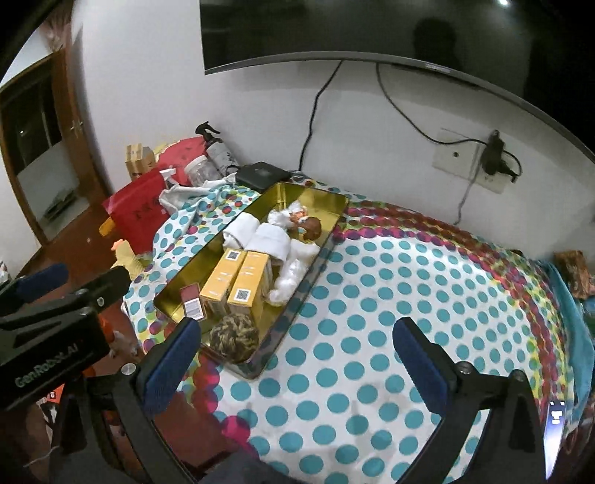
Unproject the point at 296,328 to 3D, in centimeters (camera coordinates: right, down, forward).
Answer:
(0.0, 9.5, 28.0)

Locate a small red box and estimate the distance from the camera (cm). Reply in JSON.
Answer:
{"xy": [193, 299], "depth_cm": 26.7}

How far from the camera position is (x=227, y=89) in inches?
18.93

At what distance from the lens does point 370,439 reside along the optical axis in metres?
0.172

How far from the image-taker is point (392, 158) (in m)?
0.419

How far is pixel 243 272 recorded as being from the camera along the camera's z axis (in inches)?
10.78

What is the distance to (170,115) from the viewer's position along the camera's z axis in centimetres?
63.2

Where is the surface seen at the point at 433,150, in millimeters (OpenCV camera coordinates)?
(270, -202, 359)

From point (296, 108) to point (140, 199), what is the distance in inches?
16.32

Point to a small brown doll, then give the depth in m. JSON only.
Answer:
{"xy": [310, 227], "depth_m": 0.335}

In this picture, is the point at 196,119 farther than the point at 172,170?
Yes

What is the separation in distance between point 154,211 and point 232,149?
0.972ft

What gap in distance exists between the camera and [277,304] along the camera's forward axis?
28.1 centimetres

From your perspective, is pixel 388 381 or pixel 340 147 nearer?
pixel 388 381

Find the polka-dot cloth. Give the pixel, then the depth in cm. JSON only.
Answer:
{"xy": [409, 298], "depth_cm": 30.3}

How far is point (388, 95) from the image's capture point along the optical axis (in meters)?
0.337

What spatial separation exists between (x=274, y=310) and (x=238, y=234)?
0.121 metres

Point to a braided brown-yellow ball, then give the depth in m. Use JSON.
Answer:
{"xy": [234, 337], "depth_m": 0.215}

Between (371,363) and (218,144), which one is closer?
(371,363)

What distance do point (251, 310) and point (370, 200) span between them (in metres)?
0.373

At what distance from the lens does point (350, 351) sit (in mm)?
253

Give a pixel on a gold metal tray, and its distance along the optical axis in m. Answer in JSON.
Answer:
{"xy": [316, 199], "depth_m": 0.436}
